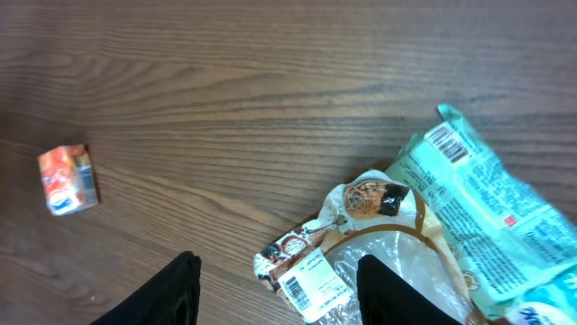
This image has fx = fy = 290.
1. Exercise: find the lateral displacement from the fingertips to the green packet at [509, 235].
13.4 cm to the right, more or less.
2. How far forward of the tool tip is the green packet, along the tool axis?
Around 6.9 cm to go.
